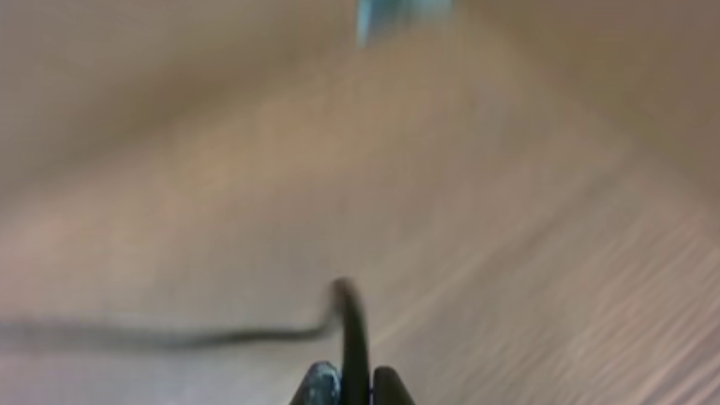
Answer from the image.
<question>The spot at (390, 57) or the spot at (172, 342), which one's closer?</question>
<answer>the spot at (172, 342)</answer>
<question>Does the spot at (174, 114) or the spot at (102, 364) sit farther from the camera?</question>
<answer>the spot at (174, 114)</answer>
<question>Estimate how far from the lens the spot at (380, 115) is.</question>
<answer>about 0.348 m</answer>
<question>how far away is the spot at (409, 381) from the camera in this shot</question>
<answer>about 0.257 m</answer>
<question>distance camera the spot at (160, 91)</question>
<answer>about 0.295 m</answer>
